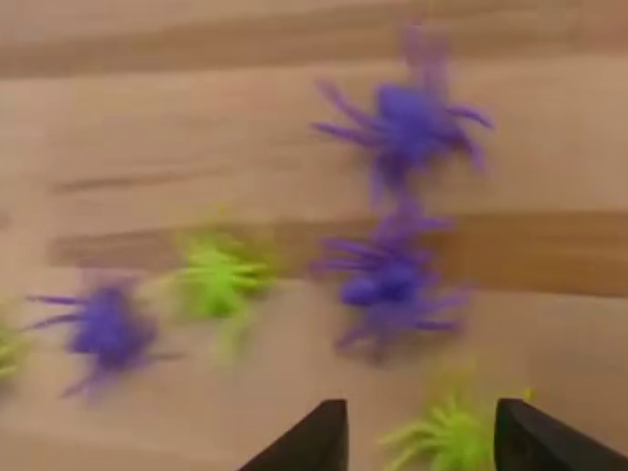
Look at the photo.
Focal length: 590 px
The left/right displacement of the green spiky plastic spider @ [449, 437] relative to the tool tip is 5 mm right.
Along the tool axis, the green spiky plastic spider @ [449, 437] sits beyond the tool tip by 10 mm.
